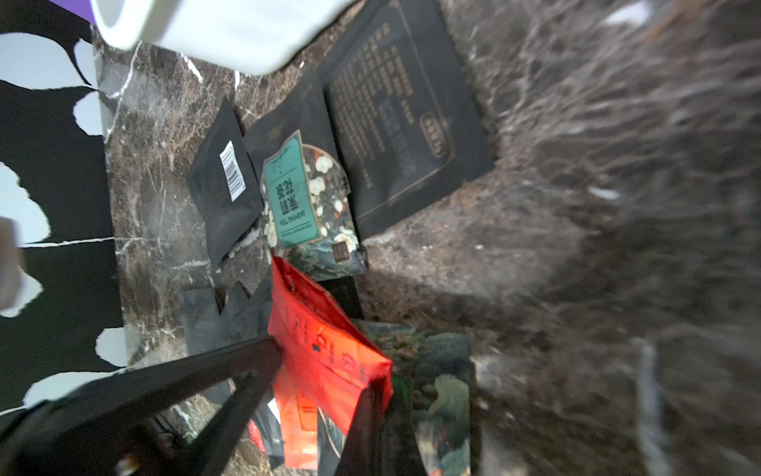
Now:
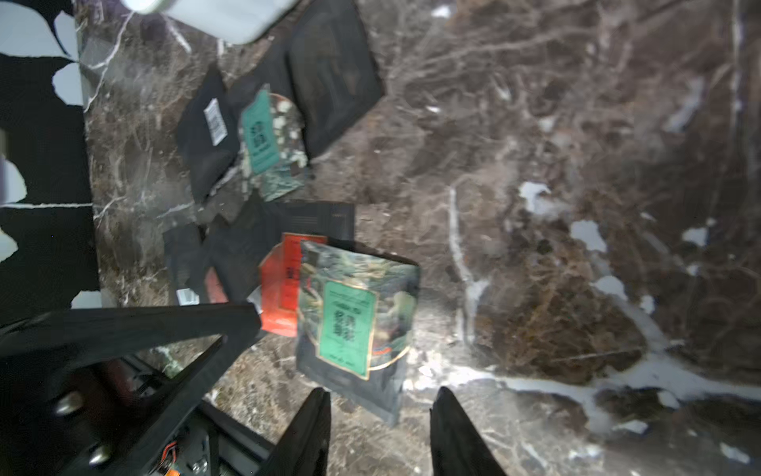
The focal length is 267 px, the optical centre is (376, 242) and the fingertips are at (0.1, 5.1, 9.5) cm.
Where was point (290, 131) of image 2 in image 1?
[333, 200]
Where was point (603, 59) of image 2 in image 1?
out of view
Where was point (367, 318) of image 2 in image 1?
out of view
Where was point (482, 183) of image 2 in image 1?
[732, 353]
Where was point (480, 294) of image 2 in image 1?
out of view
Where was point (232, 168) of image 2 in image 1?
[254, 230]
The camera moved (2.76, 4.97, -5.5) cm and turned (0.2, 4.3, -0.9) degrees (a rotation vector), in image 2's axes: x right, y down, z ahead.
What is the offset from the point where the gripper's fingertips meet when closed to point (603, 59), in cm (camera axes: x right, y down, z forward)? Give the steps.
Same point in image 1: out of view, so can't triangulate
Estimated depth ≈ 9.7 cm
Right of the camera ≈ 8.3 cm
Down from the camera ≈ -6.2 cm
Offset = (right, down, depth) − fingertips = (8.3, -6.2, 9.7) − (0.1, 5.1, 9.5) = (8.2, -11.3, 0.2) cm
Between the fingers? no
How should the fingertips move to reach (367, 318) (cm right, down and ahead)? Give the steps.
Same point in image 1: out of view, so can't triangulate
Estimated depth ≈ 15.1 cm
Right of the camera ≈ -0.5 cm
Down from the camera ≈ 4.0 cm
Offset = (right, down, depth) − fingertips = (-0.5, 4.0, 15.1) − (0.1, 5.1, 9.5) = (-0.6, -1.1, 5.6) cm
Between the fingers? no
